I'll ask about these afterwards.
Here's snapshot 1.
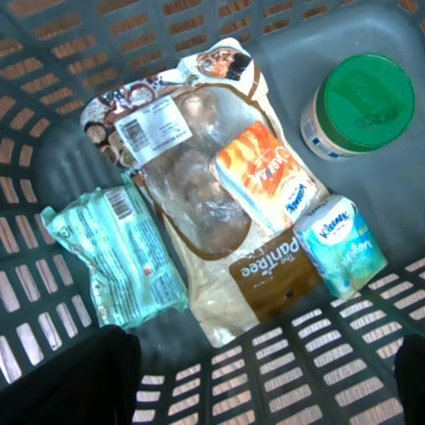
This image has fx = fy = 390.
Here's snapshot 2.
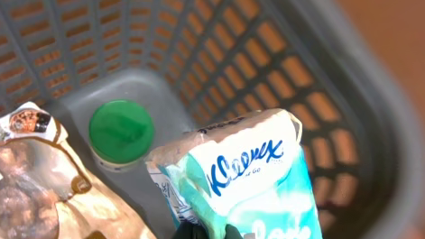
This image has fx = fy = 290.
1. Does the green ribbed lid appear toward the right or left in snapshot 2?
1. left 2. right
1. left
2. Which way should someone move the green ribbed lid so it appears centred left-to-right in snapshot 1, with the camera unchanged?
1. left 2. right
1. left
